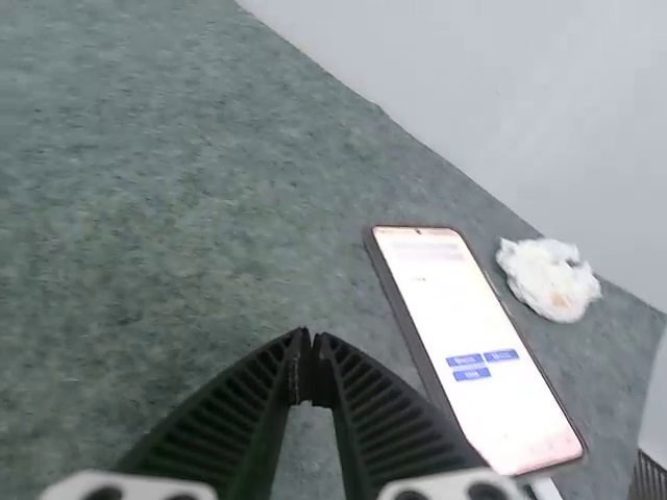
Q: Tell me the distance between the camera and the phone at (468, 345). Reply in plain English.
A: 0.261m or so.
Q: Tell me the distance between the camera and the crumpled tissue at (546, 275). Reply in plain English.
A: 0.323m or so.
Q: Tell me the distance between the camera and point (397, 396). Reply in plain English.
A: 0.100m or so.
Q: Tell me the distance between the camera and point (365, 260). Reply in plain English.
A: 0.280m or so.
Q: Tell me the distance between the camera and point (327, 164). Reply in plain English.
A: 0.328m or so.
